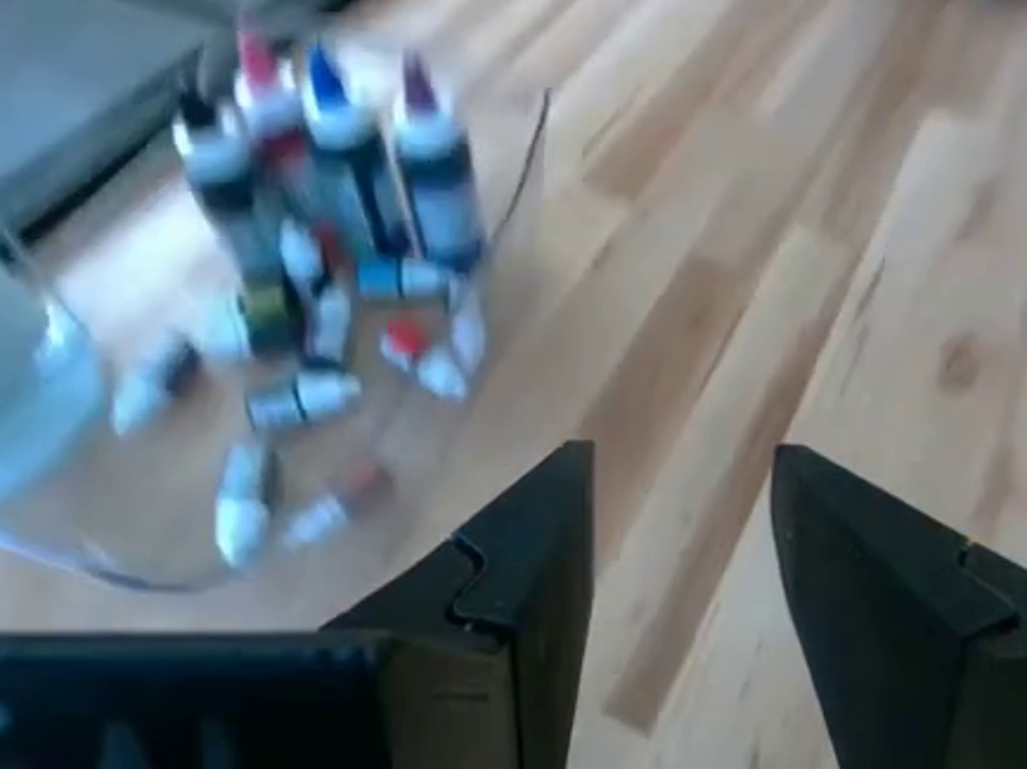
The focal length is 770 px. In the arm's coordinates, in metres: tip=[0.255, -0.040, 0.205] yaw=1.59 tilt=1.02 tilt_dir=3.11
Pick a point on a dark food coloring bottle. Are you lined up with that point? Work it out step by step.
Dark food coloring bottle: pixel (434, 152)
Spot straight below the gripper: below the picture
Error right in the picture ≈ -0.089 m
Error up in the picture ≈ 0.230 m
Picture right, in the arm's axes = (cos(yaw), sin(yaw)) = (cos(1.59), sin(1.59)) = (-0.019, 1.000)
Picture up, in the arm's axes = (-sin(yaw), cos(yaw)) = (-1.000, -0.019)
Move = error right × picture right + error up × picture up = -0.089 × (-0.019, 1.000) + 0.230 × (-1.000, -0.019) = (-0.228, -0.093) m
New position = tip + move = (0.255, -0.040) + (-0.228, -0.093) = (0.027, -0.133) m
Distance to move = √((-0.228)² + (-0.093)²) = 0.246 m
Lined up (within 0.02 m)? 0.246 ≥ 0.02, so no
